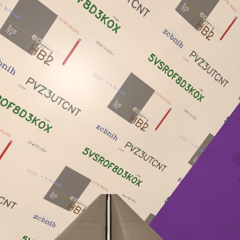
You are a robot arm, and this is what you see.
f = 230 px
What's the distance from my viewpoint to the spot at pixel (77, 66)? 161 mm
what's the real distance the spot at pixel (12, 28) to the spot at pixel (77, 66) 48 mm
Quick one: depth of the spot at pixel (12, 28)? 147 mm
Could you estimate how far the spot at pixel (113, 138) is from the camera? 179 mm
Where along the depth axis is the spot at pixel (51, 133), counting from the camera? 167 mm
